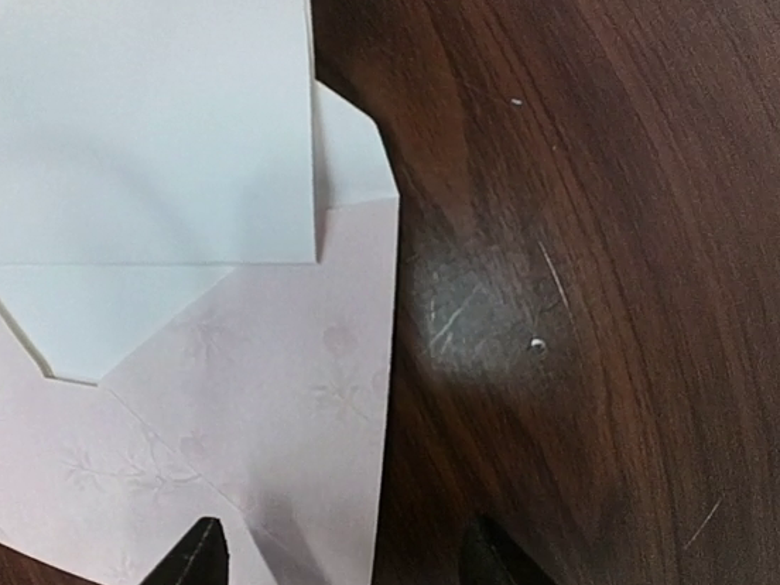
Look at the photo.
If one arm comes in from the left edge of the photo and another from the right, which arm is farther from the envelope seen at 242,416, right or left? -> Right
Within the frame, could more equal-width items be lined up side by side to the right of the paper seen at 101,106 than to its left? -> Yes
